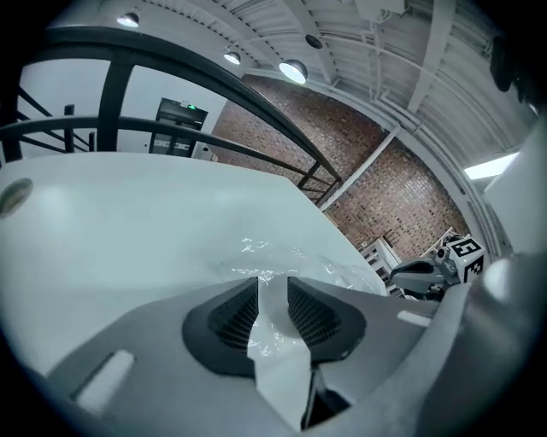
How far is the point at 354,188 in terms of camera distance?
236.8 centimetres

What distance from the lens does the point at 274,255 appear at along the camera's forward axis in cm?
19.6

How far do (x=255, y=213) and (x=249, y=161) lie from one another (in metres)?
4.139

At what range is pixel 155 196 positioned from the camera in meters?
0.134

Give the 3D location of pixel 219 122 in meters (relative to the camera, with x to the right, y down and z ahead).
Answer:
(-2.325, -4.107, 4.674)

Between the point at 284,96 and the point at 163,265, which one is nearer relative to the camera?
the point at 163,265

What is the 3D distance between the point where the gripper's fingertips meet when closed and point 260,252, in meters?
0.079

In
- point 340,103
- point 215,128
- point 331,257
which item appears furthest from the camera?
point 215,128

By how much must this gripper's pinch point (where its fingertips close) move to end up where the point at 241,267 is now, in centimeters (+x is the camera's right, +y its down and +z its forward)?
(-4.6, 0.9, 3.9)

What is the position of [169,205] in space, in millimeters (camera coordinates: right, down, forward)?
(-134, -15, 142)

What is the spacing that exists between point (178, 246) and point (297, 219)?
273 millimetres

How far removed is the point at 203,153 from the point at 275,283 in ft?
19.971

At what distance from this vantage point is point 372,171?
2.110m

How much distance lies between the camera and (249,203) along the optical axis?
0.256m

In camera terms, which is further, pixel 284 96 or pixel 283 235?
pixel 284 96

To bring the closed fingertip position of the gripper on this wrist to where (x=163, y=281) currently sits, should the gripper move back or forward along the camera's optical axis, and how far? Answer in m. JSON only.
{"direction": "back", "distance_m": 0.022}

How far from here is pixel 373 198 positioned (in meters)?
2.169

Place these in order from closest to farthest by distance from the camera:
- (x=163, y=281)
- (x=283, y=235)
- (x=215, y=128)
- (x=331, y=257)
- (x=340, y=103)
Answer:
(x=163, y=281) < (x=283, y=235) < (x=331, y=257) < (x=340, y=103) < (x=215, y=128)

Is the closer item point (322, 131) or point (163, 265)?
point (163, 265)

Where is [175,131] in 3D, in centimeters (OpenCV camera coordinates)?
(-30.4, -26.9, 30.5)

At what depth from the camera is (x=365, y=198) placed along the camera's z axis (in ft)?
7.441

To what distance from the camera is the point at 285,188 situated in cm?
45.0

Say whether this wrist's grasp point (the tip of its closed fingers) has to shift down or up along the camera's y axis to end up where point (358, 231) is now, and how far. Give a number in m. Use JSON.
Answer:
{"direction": "down", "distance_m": 0.267}

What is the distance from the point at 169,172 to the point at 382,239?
9.557ft

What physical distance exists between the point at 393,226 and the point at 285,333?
3008 millimetres

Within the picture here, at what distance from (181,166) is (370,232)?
3.029 meters

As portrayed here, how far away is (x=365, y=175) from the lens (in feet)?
7.218
